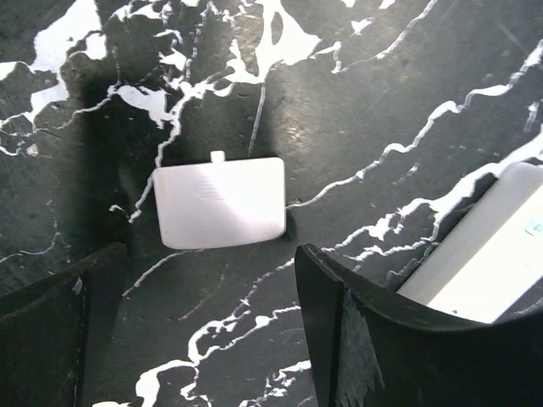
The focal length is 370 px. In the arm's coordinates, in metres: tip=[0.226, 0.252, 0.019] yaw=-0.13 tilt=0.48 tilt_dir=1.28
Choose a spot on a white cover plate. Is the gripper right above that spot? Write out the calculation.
White cover plate: at (220, 202)
Where the gripper would land: (208, 249)
Offset right in the picture ≈ 0.004 m
Offset up in the picture ≈ 0.021 m
Picture right, in the arm's axes = (cos(yaw), sin(yaw)) = (cos(-0.13), sin(-0.13)) = (0.992, -0.130)
Picture up, in the arm's axes = (-sin(yaw), cos(yaw)) = (0.130, 0.992)
Move = offset right · picture right + offset up · picture up = 0.004 · (0.992, -0.130) + 0.021 · (0.130, 0.992) = (0.007, 0.020) m
New position = tip + move = (0.226, 0.252) + (0.007, 0.020) = (0.233, 0.272) m
Length of the move = √(0.007² + 0.020²) = 0.021 m
Lined up (within 0.02 m)? 0.021 ≥ 0.02, so no
